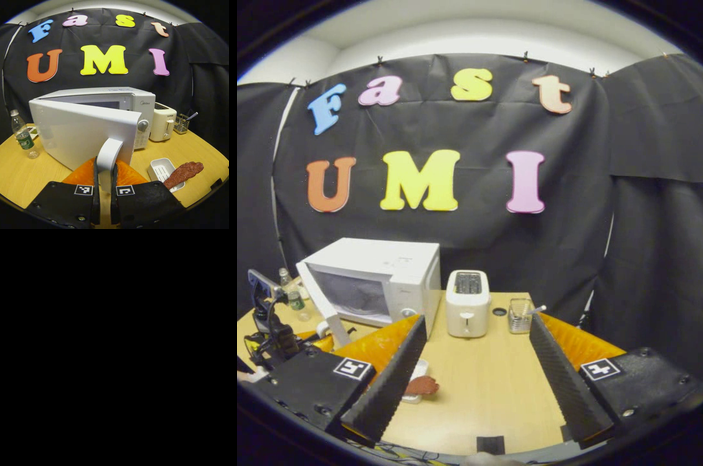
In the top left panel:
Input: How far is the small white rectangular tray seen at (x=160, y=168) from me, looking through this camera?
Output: 26 cm
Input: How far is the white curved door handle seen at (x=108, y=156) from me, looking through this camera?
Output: 11 cm
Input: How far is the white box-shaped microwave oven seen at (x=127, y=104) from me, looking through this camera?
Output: 32 cm
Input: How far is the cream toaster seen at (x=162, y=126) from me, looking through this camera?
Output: 39 cm
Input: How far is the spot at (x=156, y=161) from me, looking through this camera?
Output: 27 cm
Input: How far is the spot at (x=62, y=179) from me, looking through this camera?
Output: 21 cm
